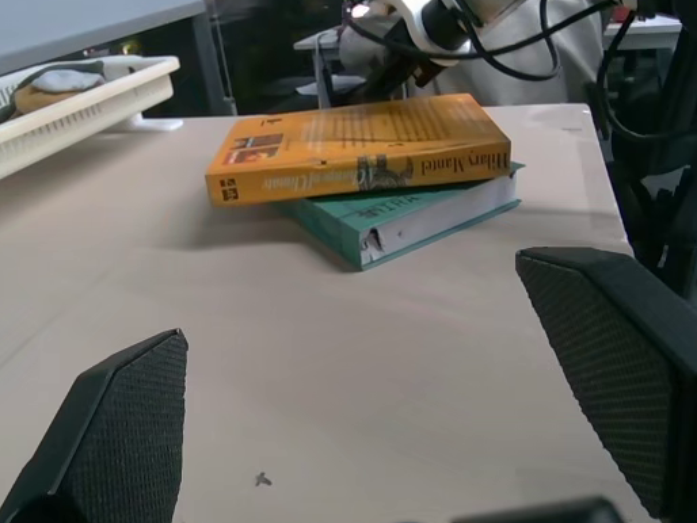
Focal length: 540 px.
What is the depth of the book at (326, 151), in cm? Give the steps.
Actual span ≈ 22.3 cm
Opposite edges: (212, 164), (502, 133)
Span in the image = √((502 - 212)² + (164 - 133)²) = 292 px
Distance from the camera = focal length × actual span / span in the image = 540 × 22.3 / 292 = 41.2 cm
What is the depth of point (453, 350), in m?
0.29
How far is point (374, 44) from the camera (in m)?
0.48
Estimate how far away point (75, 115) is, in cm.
55.6
